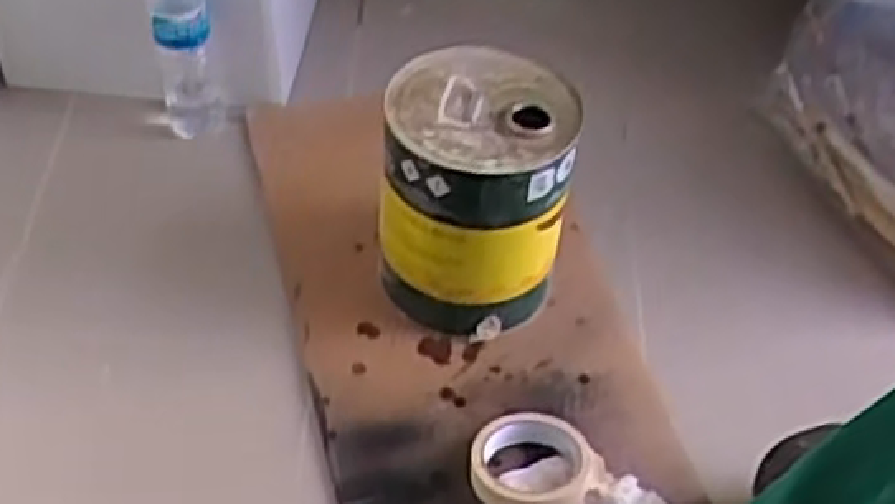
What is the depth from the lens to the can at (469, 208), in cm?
105.8
